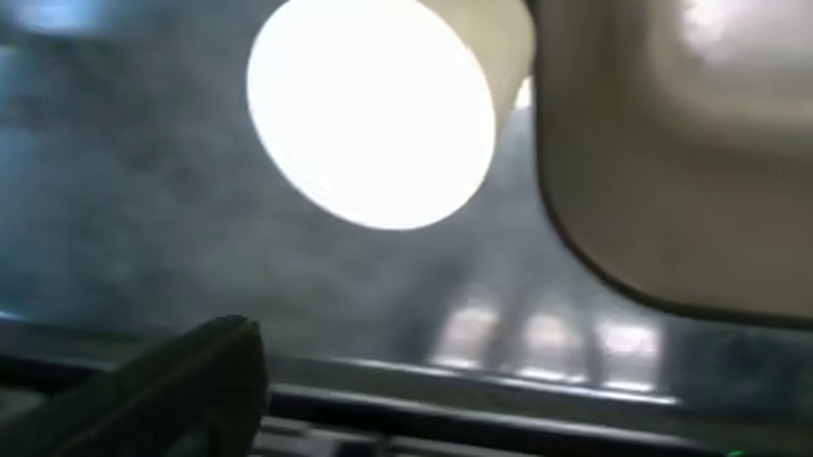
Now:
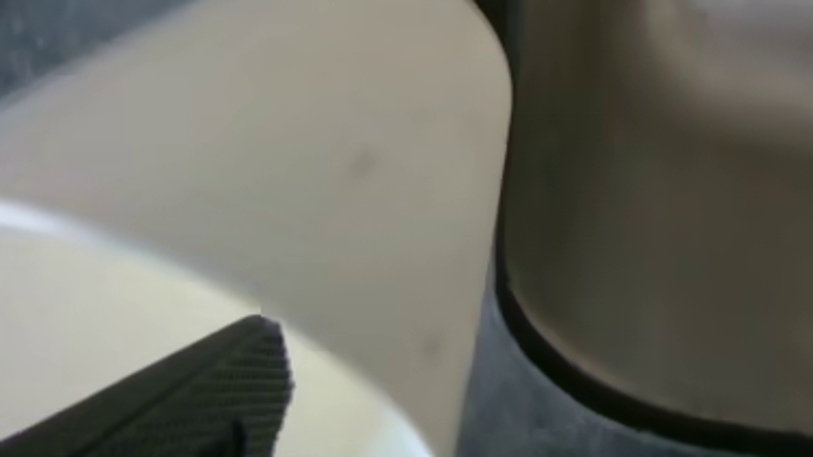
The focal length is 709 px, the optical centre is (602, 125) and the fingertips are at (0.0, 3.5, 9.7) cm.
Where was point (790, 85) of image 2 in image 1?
[773, 107]
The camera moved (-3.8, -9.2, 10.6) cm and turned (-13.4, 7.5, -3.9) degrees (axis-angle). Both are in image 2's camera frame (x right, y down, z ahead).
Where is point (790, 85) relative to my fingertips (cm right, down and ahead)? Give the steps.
Match in image 1: (773, 107)
Lens distortion: small
Corrected for the turn = (773, 107) rotated by (13.4, -7.5, 3.9) degrees = (687, -52)
Shift in y = -52 - 85 = -137 px
Pixels from centre = -52 - 125 = -177 px
Depth = (focal length * move down - pixels from centre * move ahead) / shift = (709 * (-9.2) - (-177) * 10.6) / (-137) = (-6522.8 - (-1876.2)) / (-137) = -4646.6 / (-137) = 33.9 cm
Right of the camera = (x - centre x) * depth / focal length = (790 - 602) * 33.9 / 709 = 9.0 cm
Down from the camera = (y - centre y) * depth / focal length = (85 - 125) * 33.9 / 709 = -1.9 cm
From the fingertips = (right, down, depth) - fingertips = (9.0, -1.9, 33.9) - (0.0, 3.5, 9.7) = (9.0, -5.4, 24.2) cm
Would closing now pinch that exact spot? no
